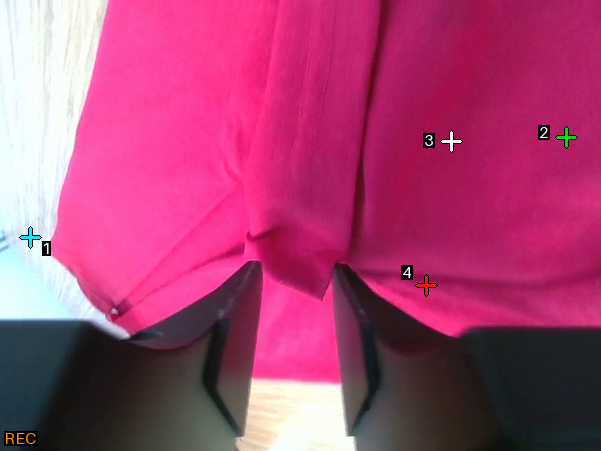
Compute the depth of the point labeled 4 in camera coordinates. 137 millimetres.
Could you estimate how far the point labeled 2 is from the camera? 89 millimetres.
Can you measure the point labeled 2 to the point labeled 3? 27 millimetres.
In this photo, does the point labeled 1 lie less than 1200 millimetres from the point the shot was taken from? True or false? True.
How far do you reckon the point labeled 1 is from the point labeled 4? 627 millimetres.
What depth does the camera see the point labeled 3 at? 106 millimetres.
